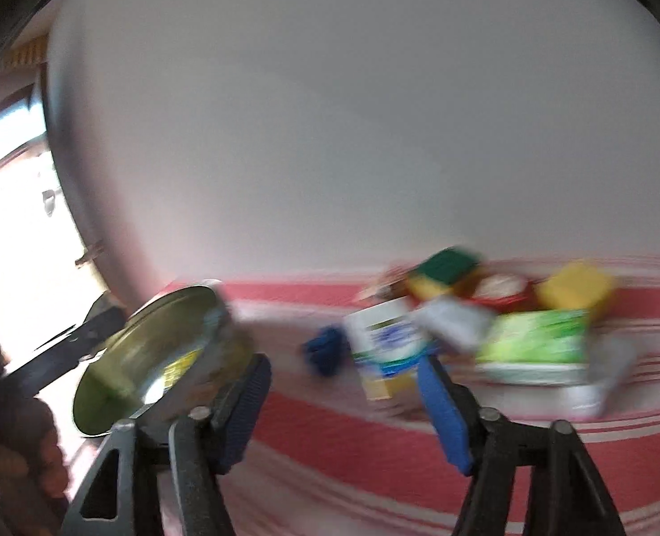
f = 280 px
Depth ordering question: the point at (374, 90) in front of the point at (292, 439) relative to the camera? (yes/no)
No.
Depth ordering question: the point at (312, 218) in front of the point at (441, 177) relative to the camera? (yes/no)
No.
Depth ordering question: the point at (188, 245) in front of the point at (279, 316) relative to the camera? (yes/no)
No.
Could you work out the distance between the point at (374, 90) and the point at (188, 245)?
~50.1 centimetres
